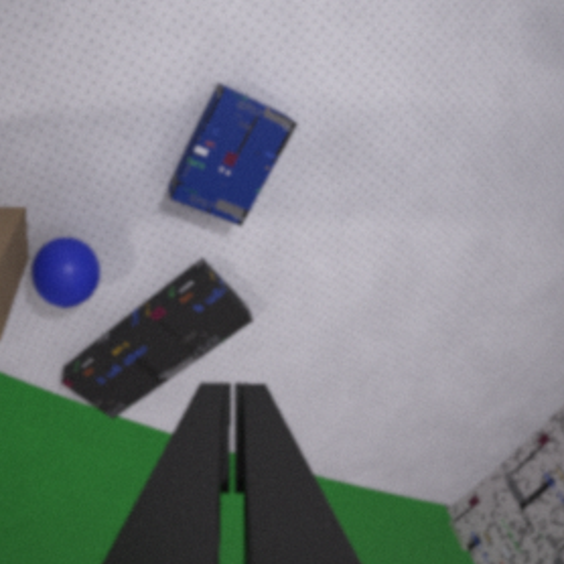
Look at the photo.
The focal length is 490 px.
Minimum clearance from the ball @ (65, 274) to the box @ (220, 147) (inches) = 3
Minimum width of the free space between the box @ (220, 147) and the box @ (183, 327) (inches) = 2
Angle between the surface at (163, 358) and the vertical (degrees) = 90
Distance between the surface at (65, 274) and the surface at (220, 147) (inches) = 6
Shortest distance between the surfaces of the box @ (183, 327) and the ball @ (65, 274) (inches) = 2
